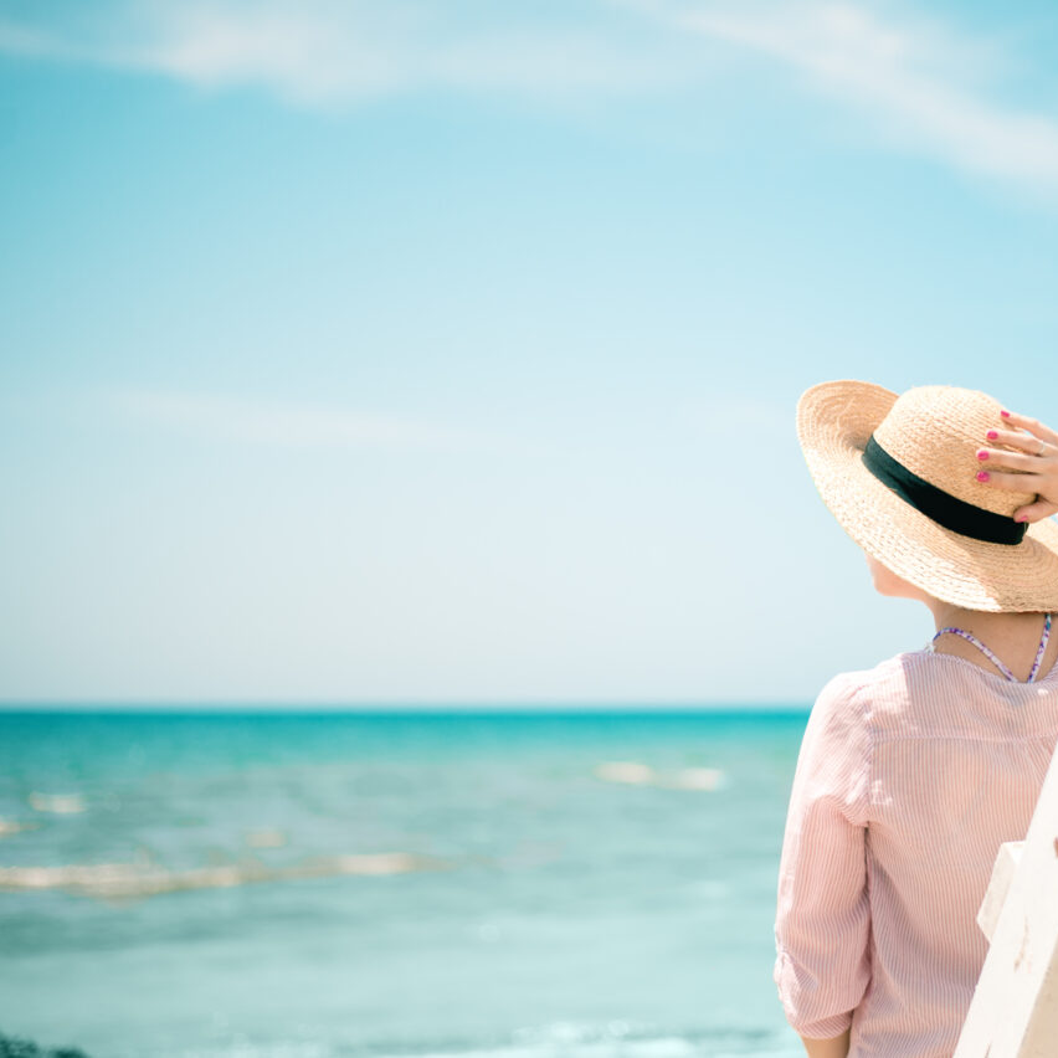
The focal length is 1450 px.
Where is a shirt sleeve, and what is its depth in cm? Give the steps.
Pixel: (826, 868)
Edges: (817, 1036), (840, 677)
Size in the image = sqrt((840 - 817)**2 + (1036 - 677)**2) = 360 px
True size ~ 43.8 cm
Depth = focal length * true size / size in the image = 1450 * 43.8 / 360 = 176.4 cm
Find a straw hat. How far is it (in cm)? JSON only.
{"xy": [938, 489], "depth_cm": 184.0}
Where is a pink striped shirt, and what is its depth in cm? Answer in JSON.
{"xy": [922, 847], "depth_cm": 173.2}
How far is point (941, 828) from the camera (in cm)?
173.0
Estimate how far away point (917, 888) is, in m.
1.751
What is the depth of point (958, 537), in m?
1.844
